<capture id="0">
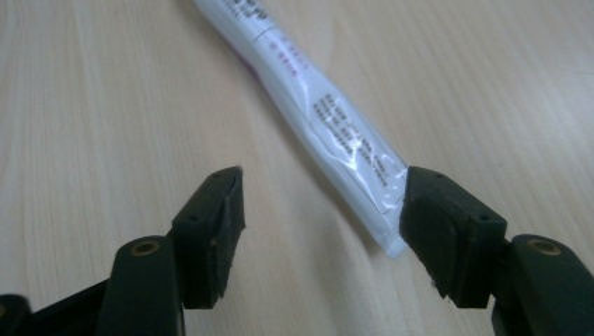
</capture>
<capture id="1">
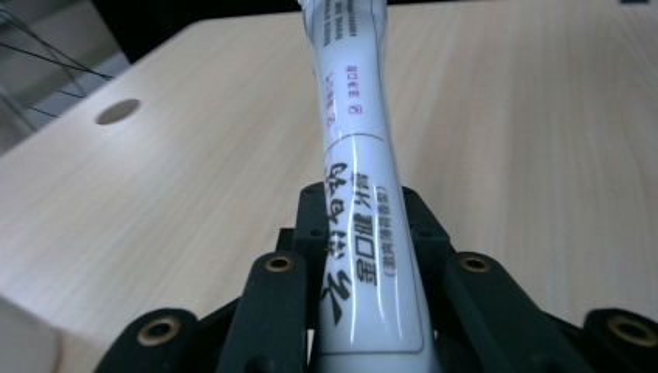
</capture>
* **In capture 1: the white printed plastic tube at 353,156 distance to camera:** 3.2 inches
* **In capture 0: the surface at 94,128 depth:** 6.6 inches
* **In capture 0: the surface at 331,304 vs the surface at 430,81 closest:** the surface at 331,304
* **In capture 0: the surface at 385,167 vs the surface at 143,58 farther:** the surface at 143,58
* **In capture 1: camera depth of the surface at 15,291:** 8.2 inches
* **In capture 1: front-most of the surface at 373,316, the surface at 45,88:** the surface at 373,316
